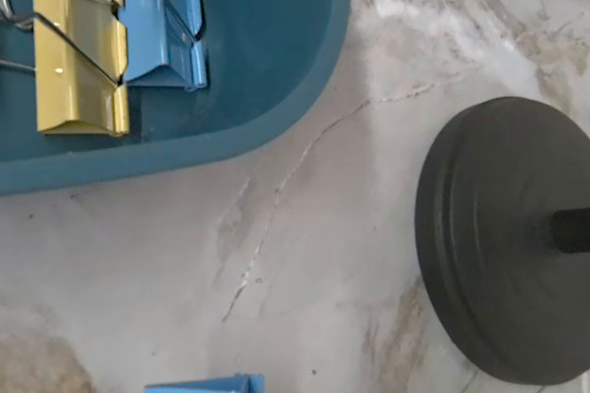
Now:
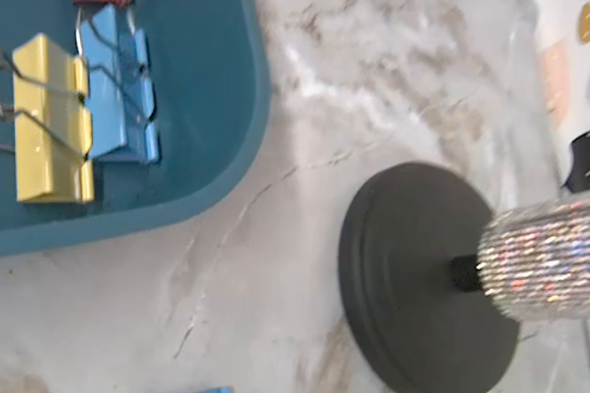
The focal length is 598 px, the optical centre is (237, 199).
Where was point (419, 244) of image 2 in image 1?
[515, 194]
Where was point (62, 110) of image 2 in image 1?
[91, 21]
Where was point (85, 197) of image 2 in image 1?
[119, 128]
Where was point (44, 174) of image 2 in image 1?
[69, 98]
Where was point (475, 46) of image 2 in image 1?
out of view
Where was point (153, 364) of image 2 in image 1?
[197, 327]
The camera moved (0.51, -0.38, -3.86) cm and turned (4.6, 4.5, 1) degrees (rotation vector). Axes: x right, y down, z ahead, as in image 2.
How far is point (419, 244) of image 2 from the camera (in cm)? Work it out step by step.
In image 1: (515, 194)
Lens distortion: small
Corrected for the turn = (515, 194) rotated by (-4.6, -4.5, -1) degrees = (461, 237)
Parallax in x = 461 − 419 = 42 px
Pixels from centre = 461 − 237 = 224 px
Depth = (focal length × move right − pixels from centre × move ahead) ÷ parallax = (598 × 0.51 − 224 × (-3.86)) ÷ 42 = (304.98 − (-864.64)) ÷ 42 = 1169.62 ÷ 42 = 27.8 cm
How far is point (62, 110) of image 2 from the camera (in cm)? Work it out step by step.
In image 1: (91, 21)
Lens distortion: small, but non-square pixels can throw off triangulation
Depth by eye ≈ 21.2 cm
